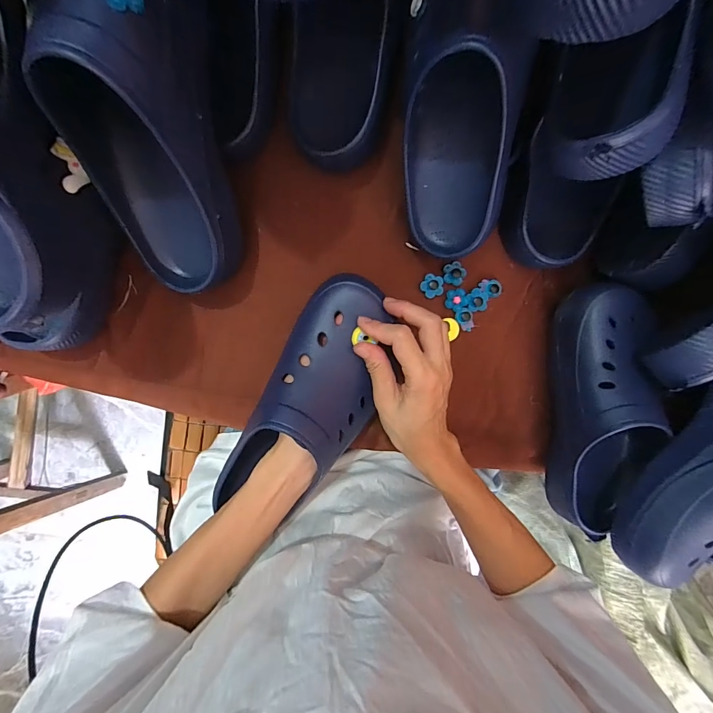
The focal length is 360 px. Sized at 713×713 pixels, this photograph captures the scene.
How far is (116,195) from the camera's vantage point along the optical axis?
0.301 metres

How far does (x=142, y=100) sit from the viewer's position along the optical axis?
222mm

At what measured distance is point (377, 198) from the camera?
14.88 inches

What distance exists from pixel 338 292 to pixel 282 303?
0.081 metres

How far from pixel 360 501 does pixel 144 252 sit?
1.103 feet

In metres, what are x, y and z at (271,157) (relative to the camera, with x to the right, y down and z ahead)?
(-0.081, -0.192, 0.349)

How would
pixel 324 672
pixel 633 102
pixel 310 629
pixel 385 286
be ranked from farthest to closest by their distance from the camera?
1. pixel 385 286
2. pixel 633 102
3. pixel 310 629
4. pixel 324 672

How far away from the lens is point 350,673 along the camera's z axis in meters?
0.202

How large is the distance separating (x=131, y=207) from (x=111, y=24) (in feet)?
0.440

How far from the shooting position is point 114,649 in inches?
10.41

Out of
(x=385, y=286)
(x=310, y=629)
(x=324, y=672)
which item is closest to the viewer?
(x=324, y=672)

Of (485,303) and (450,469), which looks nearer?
(450,469)

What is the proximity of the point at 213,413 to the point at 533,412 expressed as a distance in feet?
1.171

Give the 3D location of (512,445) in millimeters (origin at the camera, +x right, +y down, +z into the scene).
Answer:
(182, 104, 423)

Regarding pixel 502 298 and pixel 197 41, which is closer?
pixel 197 41

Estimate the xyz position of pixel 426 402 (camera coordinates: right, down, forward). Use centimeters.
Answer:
(5.7, 3.8, 29.7)

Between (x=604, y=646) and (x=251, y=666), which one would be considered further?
(x=604, y=646)

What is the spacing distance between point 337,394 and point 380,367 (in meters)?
0.045

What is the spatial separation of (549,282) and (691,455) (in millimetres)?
207

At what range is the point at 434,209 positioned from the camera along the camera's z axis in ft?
1.168

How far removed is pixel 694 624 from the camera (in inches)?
27.35

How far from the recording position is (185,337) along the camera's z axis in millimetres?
371

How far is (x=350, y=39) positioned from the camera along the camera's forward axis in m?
0.319
